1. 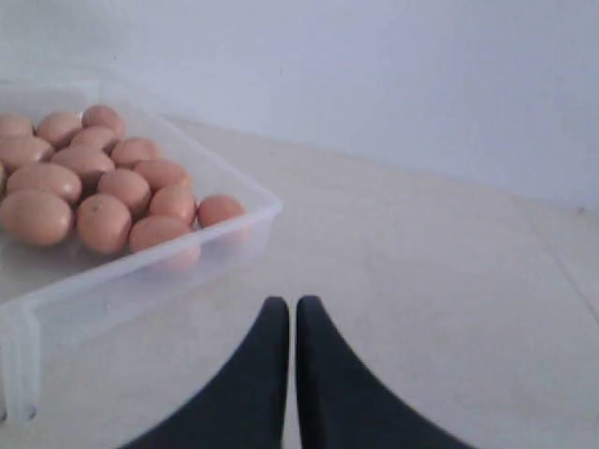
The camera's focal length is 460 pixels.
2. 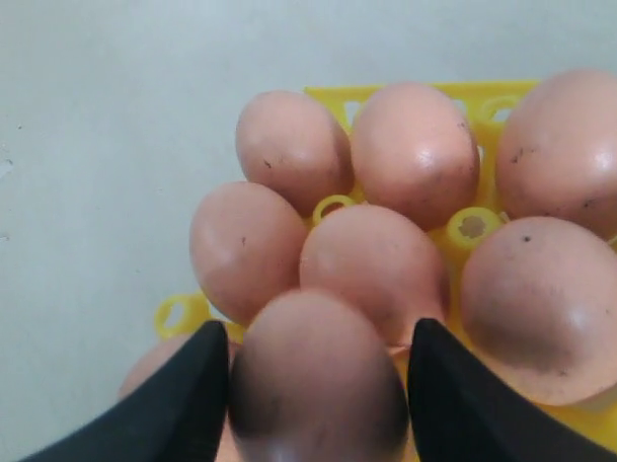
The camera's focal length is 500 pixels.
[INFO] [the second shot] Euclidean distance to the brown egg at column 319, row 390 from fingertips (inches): 0.8
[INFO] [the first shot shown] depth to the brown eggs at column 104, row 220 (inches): 14.5
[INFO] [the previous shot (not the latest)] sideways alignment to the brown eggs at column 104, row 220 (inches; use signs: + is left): 5.9
